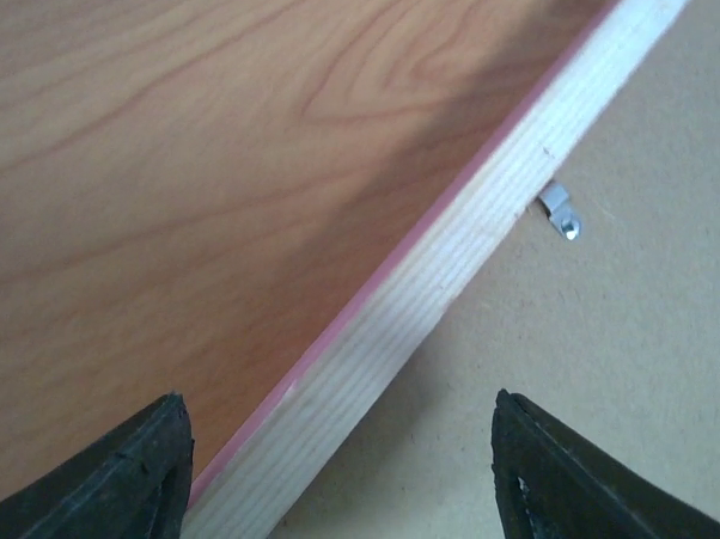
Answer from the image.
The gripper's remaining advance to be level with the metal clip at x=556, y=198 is 2.2 in.
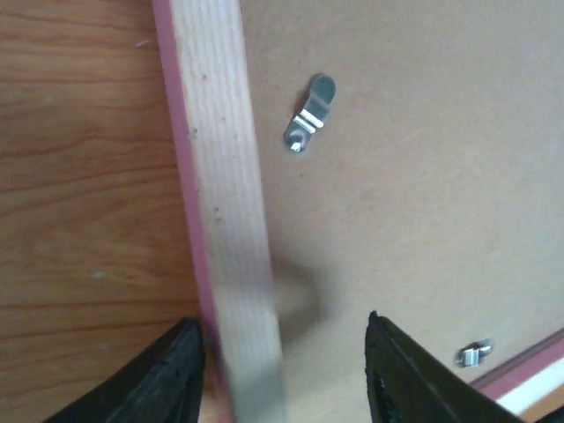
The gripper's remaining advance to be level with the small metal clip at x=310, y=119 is 1.2 in.
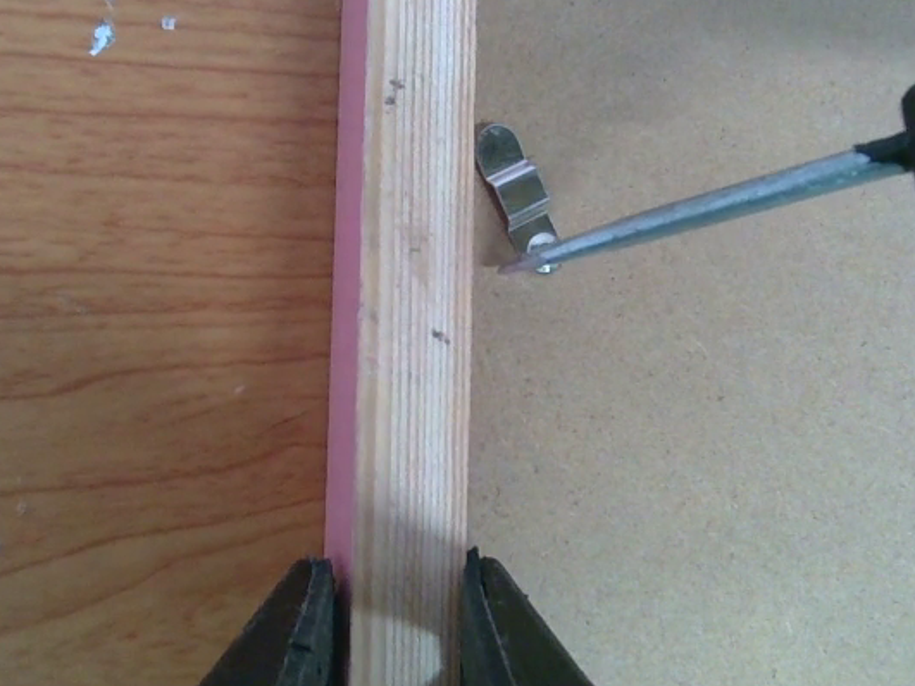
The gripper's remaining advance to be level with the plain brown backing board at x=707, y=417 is 1.1 in.
